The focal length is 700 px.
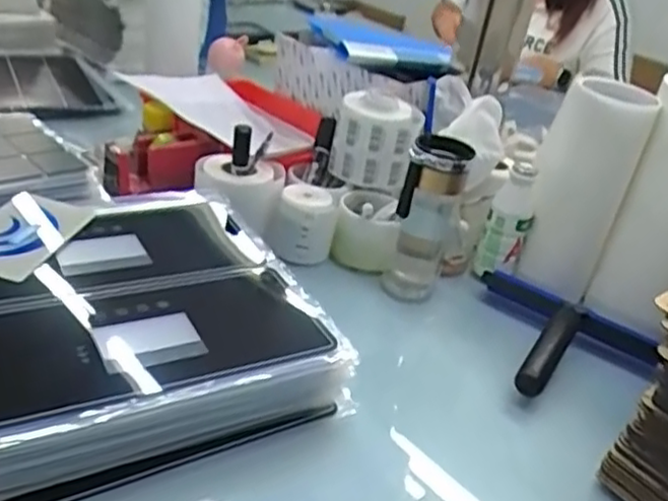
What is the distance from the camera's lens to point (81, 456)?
0.49m

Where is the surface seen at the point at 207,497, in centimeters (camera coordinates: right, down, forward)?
(-10.1, 19.7, 55.8)

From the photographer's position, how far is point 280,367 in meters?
0.55

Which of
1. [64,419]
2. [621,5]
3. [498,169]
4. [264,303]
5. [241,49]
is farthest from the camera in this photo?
[621,5]

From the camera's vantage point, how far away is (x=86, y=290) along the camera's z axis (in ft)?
2.04

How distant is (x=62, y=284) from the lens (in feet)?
1.99

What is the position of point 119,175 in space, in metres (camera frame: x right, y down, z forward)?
(-0.265, -0.092, 0.861)

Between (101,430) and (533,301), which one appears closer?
(101,430)

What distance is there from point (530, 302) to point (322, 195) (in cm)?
28.7

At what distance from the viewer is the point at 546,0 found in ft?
5.65

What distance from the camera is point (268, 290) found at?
68.7 centimetres

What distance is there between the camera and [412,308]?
0.90 meters

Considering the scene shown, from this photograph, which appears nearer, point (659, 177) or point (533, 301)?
point (659, 177)

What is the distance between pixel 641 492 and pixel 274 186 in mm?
484

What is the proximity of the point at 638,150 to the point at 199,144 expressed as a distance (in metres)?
0.52

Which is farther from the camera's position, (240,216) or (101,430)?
(240,216)

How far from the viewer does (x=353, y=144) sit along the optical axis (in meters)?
0.84

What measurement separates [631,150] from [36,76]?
94.1 cm

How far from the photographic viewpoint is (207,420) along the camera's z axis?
0.53 metres

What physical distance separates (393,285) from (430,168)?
5.64 inches

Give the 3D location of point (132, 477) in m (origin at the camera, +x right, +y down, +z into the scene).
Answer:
(-0.149, 0.168, 0.517)

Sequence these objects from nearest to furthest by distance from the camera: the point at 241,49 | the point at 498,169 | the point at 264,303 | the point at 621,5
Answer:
the point at 264,303
the point at 498,169
the point at 241,49
the point at 621,5
